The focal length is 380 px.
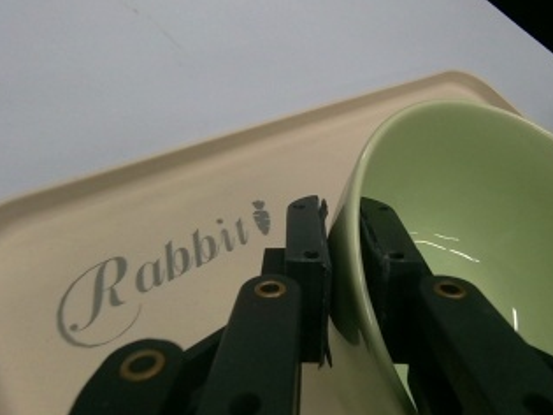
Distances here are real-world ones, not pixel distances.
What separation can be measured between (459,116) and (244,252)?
4.31 inches

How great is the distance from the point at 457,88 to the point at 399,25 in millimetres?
94

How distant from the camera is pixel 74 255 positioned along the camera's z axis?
15.7cm

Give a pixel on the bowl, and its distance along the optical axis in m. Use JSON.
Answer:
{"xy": [488, 252], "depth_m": 0.144}

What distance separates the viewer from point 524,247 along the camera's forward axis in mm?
133

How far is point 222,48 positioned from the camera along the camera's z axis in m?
0.265

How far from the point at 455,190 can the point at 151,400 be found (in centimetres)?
12.0

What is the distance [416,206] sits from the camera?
14.1 cm

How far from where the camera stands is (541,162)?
116mm

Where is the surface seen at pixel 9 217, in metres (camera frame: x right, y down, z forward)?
(-0.104, 0.004, 0.153)

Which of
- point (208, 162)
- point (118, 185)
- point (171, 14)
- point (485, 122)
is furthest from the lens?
point (171, 14)

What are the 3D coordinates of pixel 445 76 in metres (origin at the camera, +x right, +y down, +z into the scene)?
(0.141, -0.109, 0.308)

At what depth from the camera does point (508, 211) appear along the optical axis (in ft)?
0.434

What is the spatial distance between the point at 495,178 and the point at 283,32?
0.225 meters

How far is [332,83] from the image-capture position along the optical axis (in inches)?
10.88

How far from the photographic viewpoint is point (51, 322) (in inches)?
5.58

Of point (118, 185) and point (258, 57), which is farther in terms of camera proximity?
point (258, 57)

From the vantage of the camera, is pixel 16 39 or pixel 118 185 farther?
pixel 16 39
